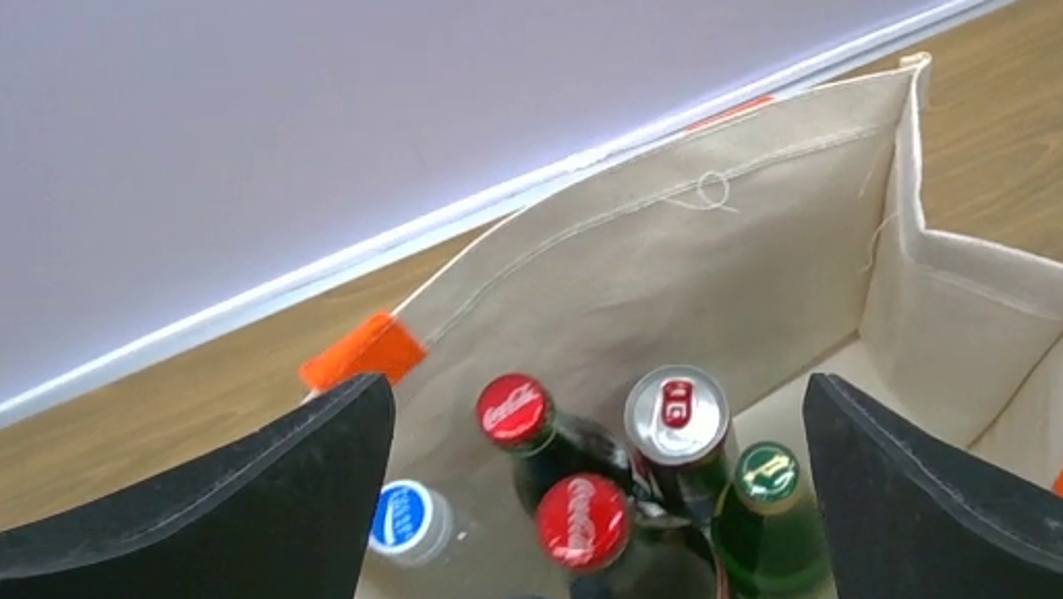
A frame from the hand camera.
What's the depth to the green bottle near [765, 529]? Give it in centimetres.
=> 35.5 centimetres
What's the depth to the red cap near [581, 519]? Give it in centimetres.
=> 23.4 centimetres
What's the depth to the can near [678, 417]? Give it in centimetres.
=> 40.2 centimetres
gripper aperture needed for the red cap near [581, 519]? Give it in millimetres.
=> 27 millimetres
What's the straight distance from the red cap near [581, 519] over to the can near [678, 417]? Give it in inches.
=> 6.8 inches
